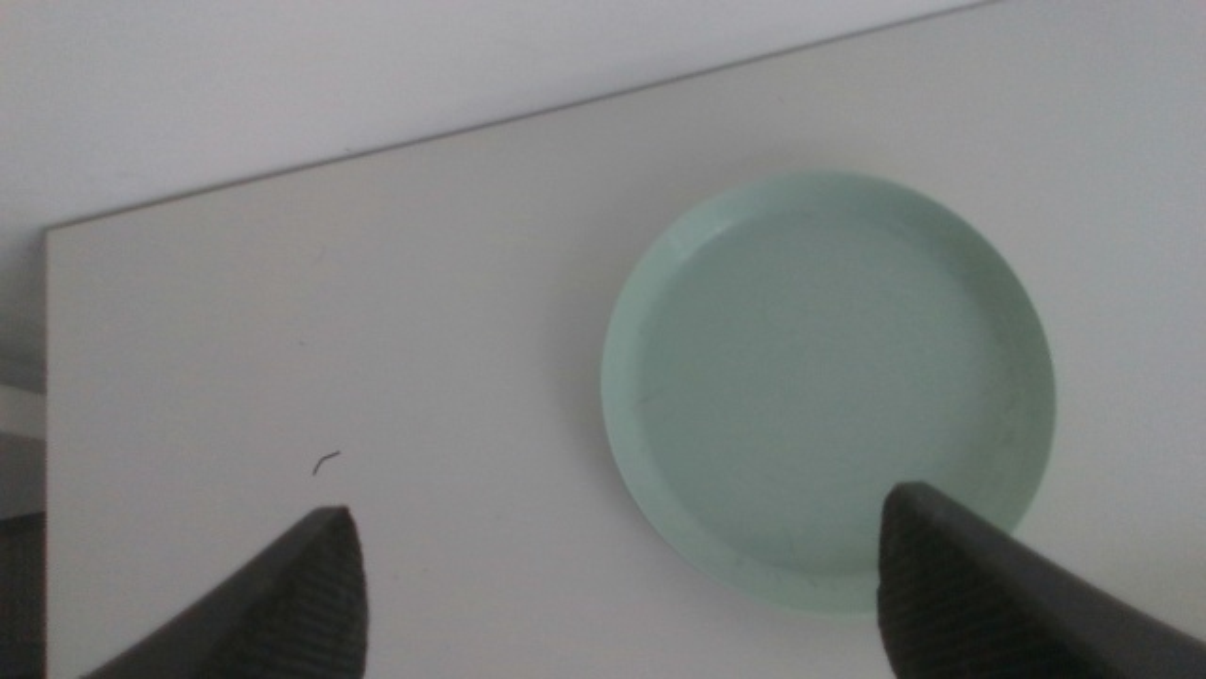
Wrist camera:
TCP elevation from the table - 26.2 centimetres
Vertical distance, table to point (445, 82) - 4.4 centimetres
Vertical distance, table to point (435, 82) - 4.6 centimetres
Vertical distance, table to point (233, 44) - 10.4 centimetres
